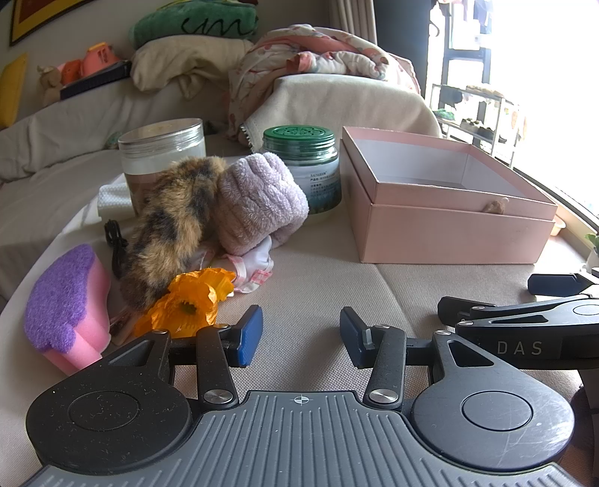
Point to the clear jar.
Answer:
[161,150]

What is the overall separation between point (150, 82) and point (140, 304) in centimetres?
97.4

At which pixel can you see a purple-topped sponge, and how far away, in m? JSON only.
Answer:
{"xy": [64, 304], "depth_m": 0.112}

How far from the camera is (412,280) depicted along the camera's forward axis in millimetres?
202

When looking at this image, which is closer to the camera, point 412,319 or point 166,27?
point 412,319

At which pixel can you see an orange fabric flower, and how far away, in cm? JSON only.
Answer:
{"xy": [191, 300], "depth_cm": 11.9}

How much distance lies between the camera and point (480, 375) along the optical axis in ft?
0.200

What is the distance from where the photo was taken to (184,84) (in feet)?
2.667

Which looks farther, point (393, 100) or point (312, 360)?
point (393, 100)

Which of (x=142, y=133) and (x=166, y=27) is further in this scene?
(x=166, y=27)

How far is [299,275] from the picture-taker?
20.6 cm

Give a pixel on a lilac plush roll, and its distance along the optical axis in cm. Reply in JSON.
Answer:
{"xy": [258, 202], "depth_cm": 17.0}

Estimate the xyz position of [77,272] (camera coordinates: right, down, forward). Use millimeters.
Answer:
(-140, 16, 135)

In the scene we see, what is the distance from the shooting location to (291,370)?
0.466 ft

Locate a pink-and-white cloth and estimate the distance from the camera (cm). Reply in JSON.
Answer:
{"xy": [253, 268], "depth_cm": 19.0}

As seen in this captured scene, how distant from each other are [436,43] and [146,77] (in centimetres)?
325.8

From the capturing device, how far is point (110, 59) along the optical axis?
76.5 cm

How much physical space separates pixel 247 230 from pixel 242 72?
652mm

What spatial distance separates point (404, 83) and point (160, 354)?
72.2 cm

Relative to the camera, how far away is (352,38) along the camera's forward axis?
50.7 cm

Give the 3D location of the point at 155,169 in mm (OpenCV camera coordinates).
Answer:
(-109, -59, 186)

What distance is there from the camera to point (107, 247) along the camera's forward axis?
9.05 inches
